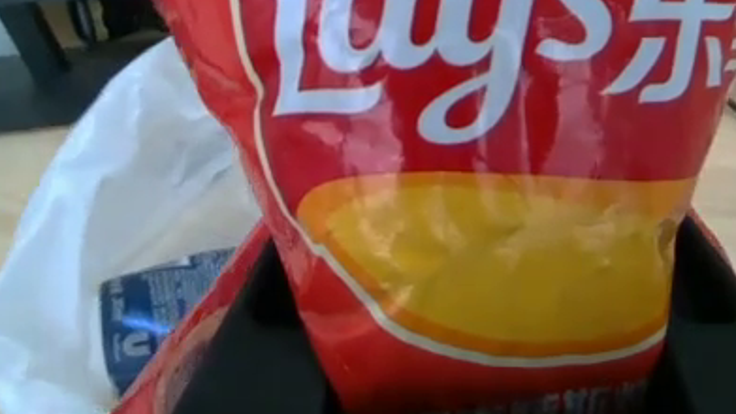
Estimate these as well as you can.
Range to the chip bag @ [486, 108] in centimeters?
5.8
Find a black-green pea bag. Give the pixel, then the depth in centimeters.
No black-green pea bag in this image.
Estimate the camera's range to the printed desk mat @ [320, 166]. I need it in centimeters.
Not in frame.
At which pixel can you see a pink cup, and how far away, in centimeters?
Not visible.
